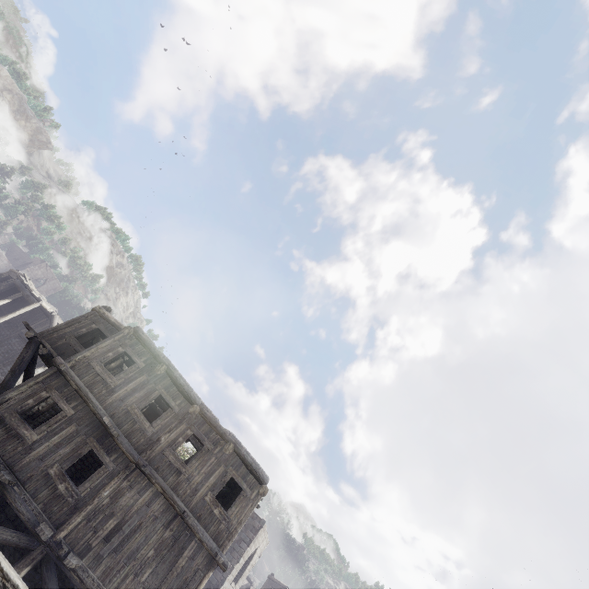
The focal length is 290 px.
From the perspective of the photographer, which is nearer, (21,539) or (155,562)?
(21,539)

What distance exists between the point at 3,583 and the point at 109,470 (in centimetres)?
785

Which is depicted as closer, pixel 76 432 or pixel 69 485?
pixel 69 485

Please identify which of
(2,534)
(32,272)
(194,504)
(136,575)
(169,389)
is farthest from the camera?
(32,272)

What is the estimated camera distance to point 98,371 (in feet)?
37.6

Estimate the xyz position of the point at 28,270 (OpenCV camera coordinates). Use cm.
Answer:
(-4806, -441, 5331)

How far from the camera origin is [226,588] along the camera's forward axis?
78.0ft

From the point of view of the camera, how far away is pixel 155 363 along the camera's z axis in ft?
41.1

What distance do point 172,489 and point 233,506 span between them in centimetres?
246

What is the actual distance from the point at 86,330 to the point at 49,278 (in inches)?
2209

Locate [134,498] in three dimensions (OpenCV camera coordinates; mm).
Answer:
(-5553, 7090, 10242)

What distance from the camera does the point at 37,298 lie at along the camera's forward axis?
92.7 feet

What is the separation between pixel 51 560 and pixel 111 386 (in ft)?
16.8

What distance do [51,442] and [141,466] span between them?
9.83ft

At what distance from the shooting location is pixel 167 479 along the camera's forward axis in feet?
36.0

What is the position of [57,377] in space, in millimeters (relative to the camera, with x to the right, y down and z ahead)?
(-8676, 3049, 10781)

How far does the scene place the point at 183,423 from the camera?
12109 mm

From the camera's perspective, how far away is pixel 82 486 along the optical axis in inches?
384

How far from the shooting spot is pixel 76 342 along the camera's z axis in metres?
13.5

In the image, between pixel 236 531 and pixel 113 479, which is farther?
pixel 236 531

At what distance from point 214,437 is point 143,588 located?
4.74 metres

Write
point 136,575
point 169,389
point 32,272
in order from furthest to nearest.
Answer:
1. point 32,272
2. point 169,389
3. point 136,575

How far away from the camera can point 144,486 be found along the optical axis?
415 inches
